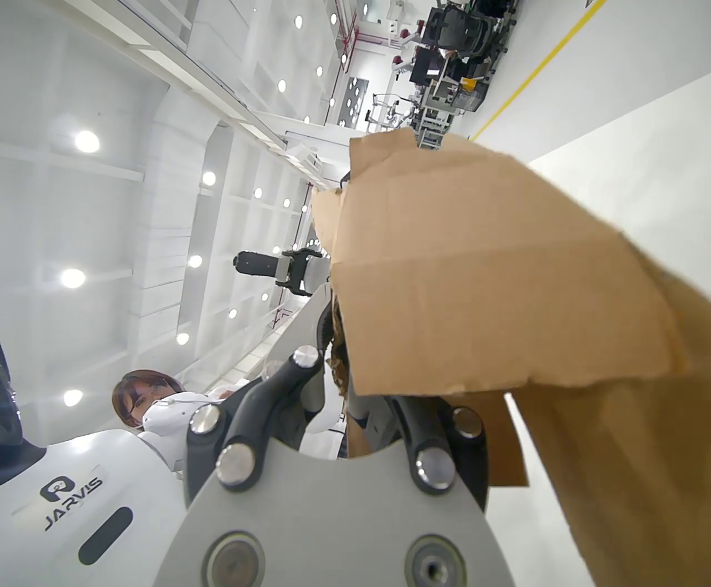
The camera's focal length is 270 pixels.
1. am i right that the spot at column 108, row 202 is further from camera than the spot at column 630, row 150
[A] No [B] Yes
[B]
2. How far away from the viewer does the spot at column 228, row 87 sit?
[A] 12.0 m [B] 21.6 m [C] 3.7 m [D] 6.6 m
[C]
3. distance camera the spot at column 142, row 139
[A] 3.3 m [B] 4.8 m [C] 2.3 m
[A]
4. The spot at column 123, row 63 closer than the spot at column 133, row 245?
[A] No [B] Yes
[B]
5. Report the depth value at the spot at column 143, row 107.
[A] 3.2 m [B] 1.7 m
[A]
6. How far apart, point to point, are the spot at column 630, row 150 and the spot at column 142, row 139?
[A] 8.1 m [B] 4.7 m
[B]
